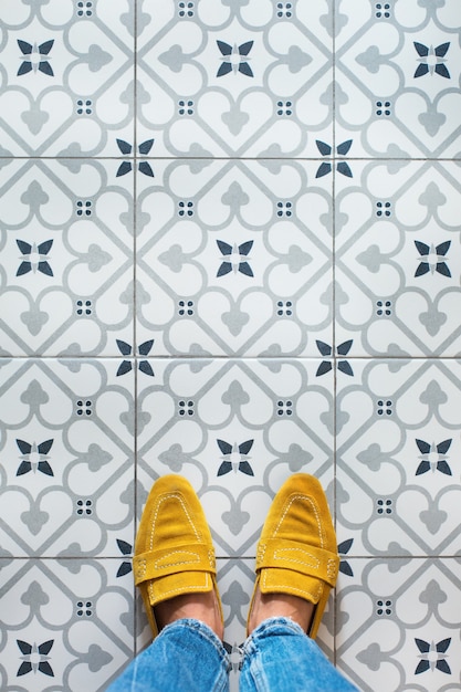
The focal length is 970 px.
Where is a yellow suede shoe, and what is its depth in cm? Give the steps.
Location: (173, 546)
Endpoints: (154, 637), (175, 475)
Apparent size = sqrt((175 - 154)^2 + (637 - 475)^2) = 163 px
Real size: about 19.0 cm
Depth = focal length * real size / apparent size = 970 * 19.0 / 163 = 113.1 cm
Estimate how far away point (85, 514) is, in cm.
114.1
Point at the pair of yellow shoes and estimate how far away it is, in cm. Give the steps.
Location: (278, 546)
Endpoints: (136, 546), (335, 546)
Apparent size = 335 - 136 = 199 px
Real size: about 23.3 cm
Depth = focal length * real size / apparent size = 970 * 23.3 / 199 = 113.6 cm
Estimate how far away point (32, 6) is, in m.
1.149
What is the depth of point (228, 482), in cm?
114.3
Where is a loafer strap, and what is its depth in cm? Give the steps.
Location: (173, 562)
Endpoints: (133, 568), (213, 555)
Apparent size = sqrt((213 - 133)^2 + (568 - 555)^2) = 81 px
Real size: about 9.5 cm
Depth = focal length * real size / apparent size = 970 * 9.5 / 81 = 113.8 cm
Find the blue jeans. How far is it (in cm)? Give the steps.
Location: (212, 664)
Endpoints: (113, 682), (329, 662)
Apparent size = sqrt((329 - 113)^2 + (682 - 662)^2) = 217 px
Real size: about 23.4 cm
Depth = focal length * real size / apparent size = 970 * 23.4 / 217 = 104.6 cm
